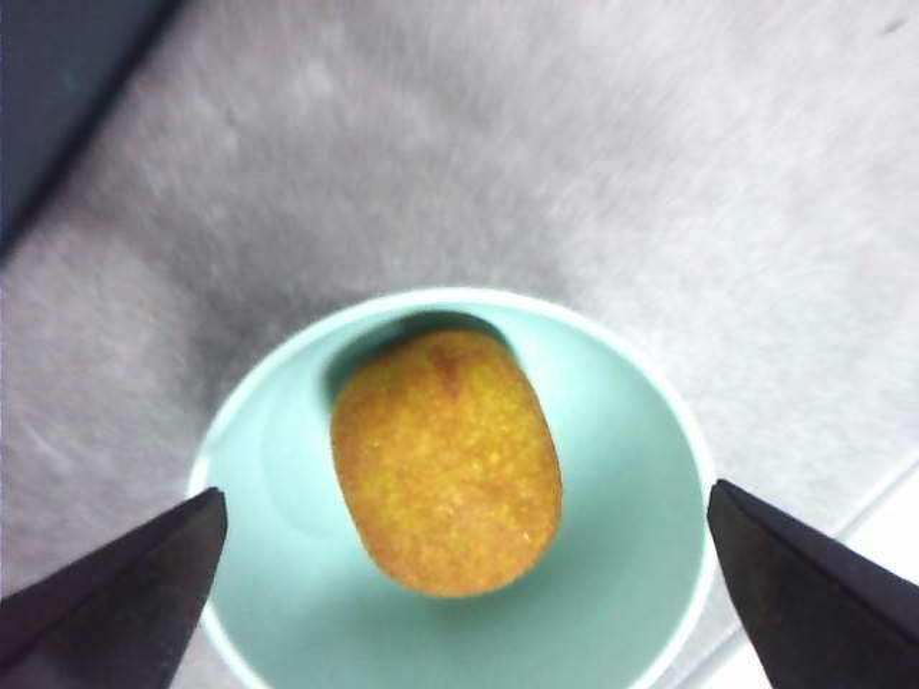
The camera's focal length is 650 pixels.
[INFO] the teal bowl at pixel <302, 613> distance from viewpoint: 179 mm
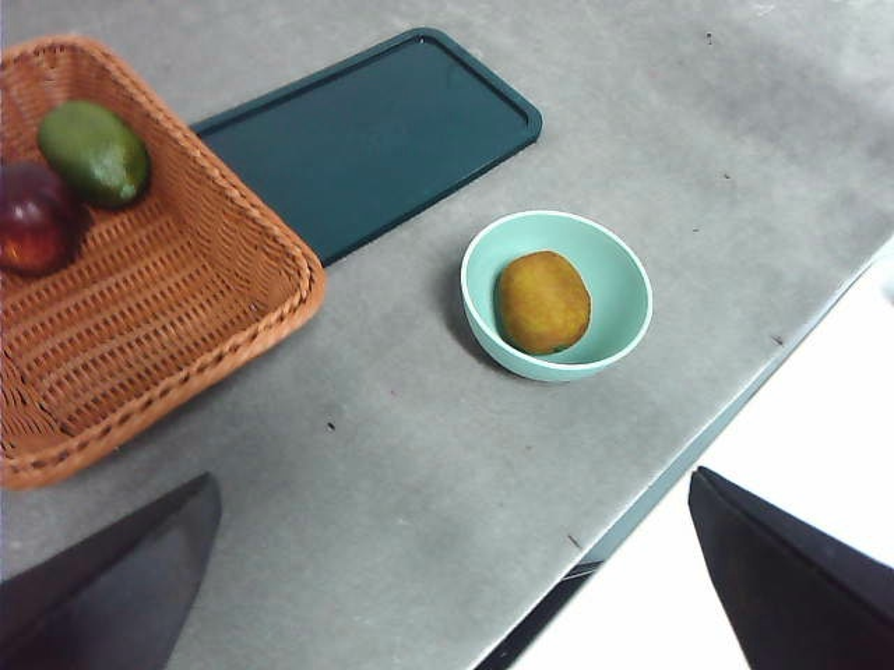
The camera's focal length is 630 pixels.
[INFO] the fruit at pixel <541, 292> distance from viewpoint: 398 mm
